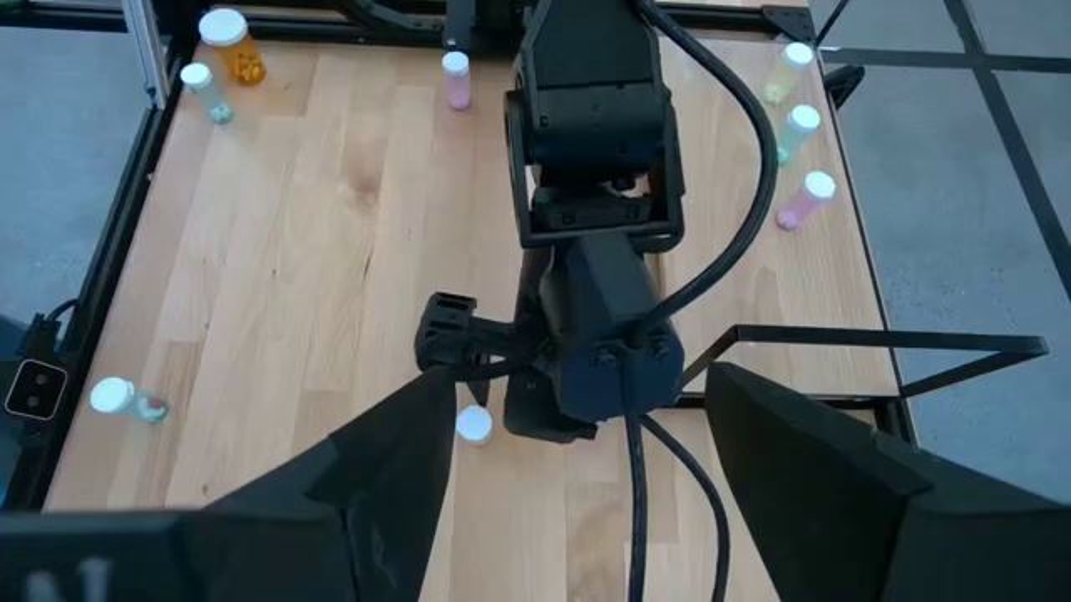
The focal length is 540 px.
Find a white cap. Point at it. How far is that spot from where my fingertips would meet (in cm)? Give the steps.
Where the fingertips would meet: pixel (586, 386), depth ≈ 10.9 cm
White cap: pixel (221, 25), depth ≈ 55.3 cm
Forward = object depth − fingertip depth = 55.3 − 10.9 = 44.4 cm
Right of the fingertips ≈ -33.3 cm
Down from the fingertips ≈ -29.7 cm
Total distance = √(forward² + right² + down²) = √(44.4² + (-33.3)² + (-29.7)²) = 62.9 cm
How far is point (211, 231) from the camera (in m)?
0.53
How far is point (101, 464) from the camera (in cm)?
44.7
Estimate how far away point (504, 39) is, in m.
0.63
